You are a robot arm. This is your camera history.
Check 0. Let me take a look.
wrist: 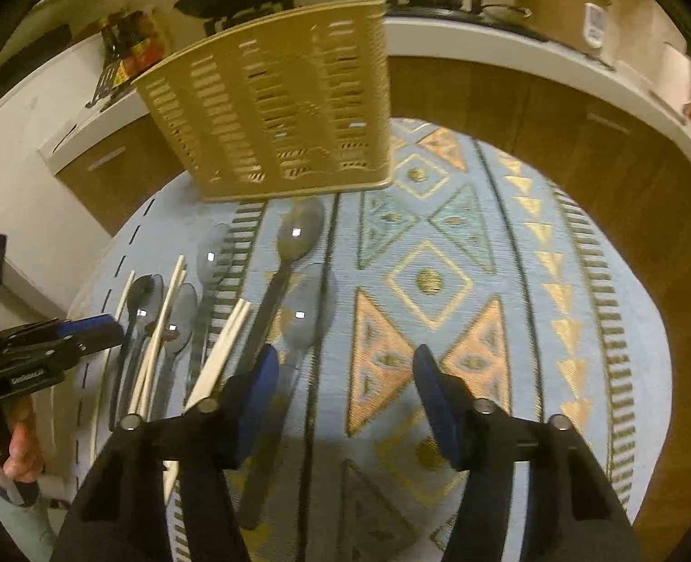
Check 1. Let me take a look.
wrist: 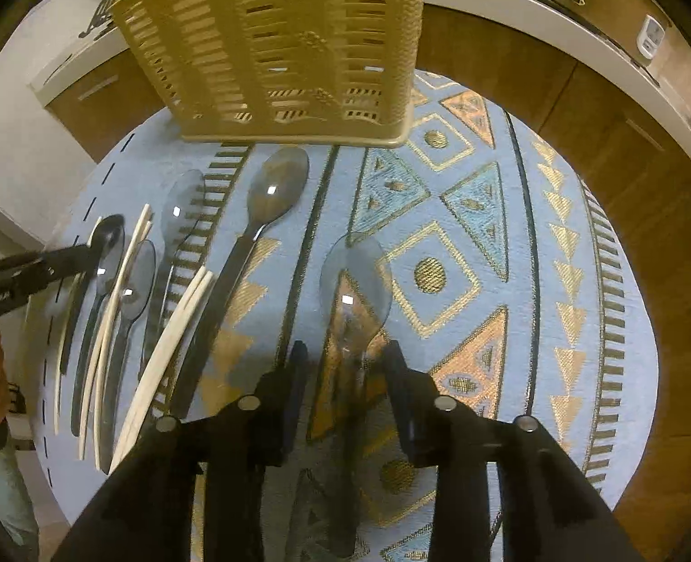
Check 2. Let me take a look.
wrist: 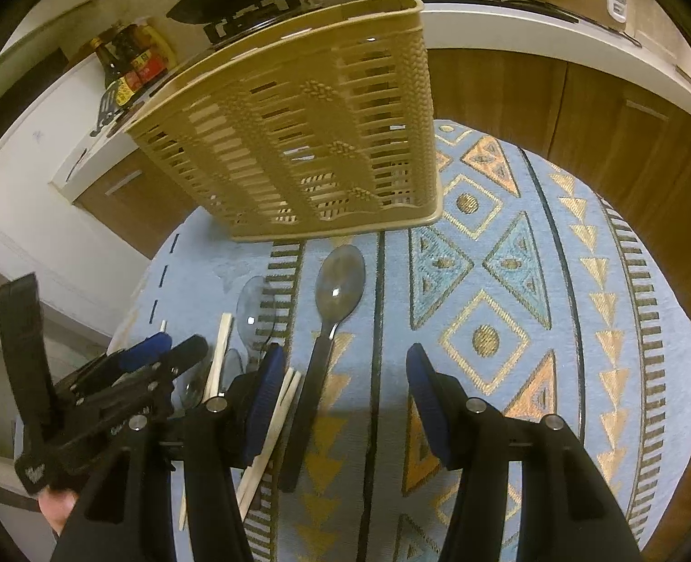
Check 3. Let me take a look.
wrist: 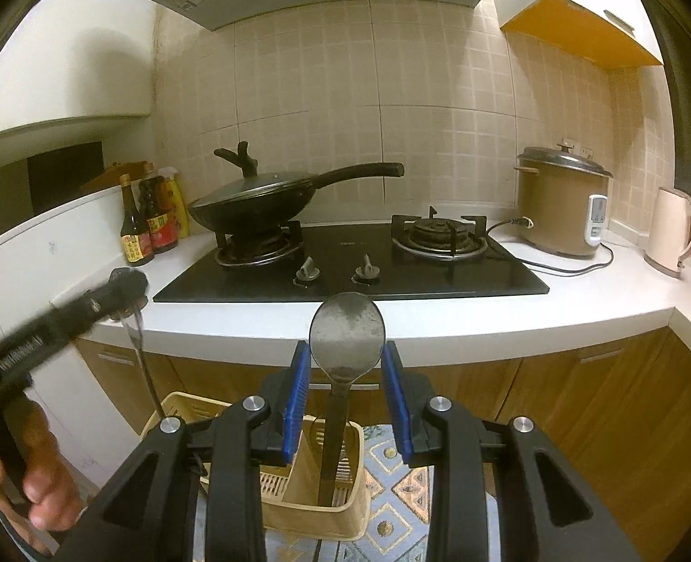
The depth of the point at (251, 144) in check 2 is 13.4 centimetres.
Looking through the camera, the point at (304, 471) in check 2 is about 14.3 centimetres away.
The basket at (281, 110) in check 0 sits 15.6 centimetres from the camera.
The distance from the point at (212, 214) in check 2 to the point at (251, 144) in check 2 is 9.6 centimetres.
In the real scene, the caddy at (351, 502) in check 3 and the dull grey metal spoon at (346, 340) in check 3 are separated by 10.7 centimetres, point to point.
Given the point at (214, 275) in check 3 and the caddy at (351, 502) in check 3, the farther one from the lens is the point at (214, 275) in check 3.
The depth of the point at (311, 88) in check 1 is 13.0 centimetres.
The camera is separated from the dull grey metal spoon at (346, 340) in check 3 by 11.9 centimetres.
